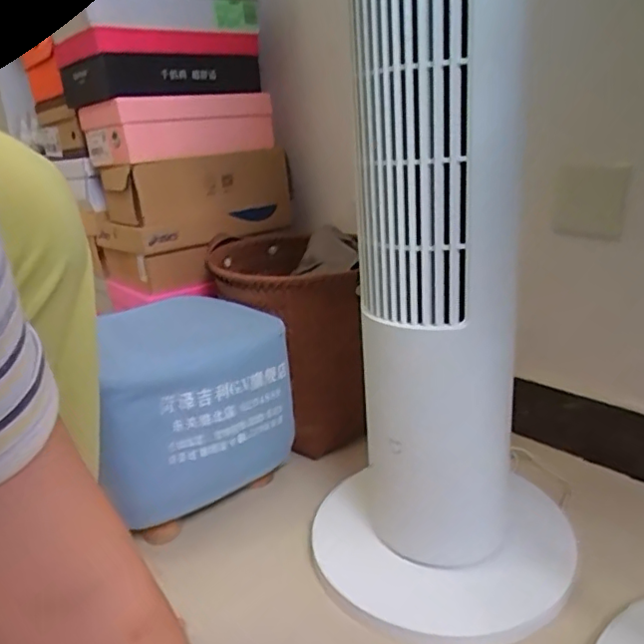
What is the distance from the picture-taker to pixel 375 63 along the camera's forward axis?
1.534 ft

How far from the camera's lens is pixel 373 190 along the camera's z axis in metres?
0.497

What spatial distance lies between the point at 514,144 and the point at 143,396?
0.454m

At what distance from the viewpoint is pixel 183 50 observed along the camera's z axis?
101.3cm

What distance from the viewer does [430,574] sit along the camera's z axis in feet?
1.895

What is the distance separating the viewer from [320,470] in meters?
0.834

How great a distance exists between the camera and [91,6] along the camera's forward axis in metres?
0.902

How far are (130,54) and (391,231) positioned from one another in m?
0.681

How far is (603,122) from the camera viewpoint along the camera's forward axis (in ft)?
2.142

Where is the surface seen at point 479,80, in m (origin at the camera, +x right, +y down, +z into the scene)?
(0.120, -0.184, 0.438)

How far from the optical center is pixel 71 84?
101.0cm

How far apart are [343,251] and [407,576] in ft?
1.605

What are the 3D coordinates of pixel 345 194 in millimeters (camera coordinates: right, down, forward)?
(38, -207, 936)

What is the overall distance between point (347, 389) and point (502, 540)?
25.0 centimetres

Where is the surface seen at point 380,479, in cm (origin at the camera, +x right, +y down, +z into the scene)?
(6.4, 17.4, 63.5)

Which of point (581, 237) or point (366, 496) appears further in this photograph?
point (581, 237)

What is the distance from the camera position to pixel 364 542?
2.039 feet

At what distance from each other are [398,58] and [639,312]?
22.44 inches

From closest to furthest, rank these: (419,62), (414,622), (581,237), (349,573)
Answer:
(419,62)
(414,622)
(349,573)
(581,237)

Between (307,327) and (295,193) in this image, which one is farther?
(295,193)

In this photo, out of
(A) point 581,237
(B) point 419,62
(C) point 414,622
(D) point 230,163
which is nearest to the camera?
(B) point 419,62

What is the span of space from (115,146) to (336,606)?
78.2 cm

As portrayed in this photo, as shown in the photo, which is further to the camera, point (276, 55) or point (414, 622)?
point (276, 55)
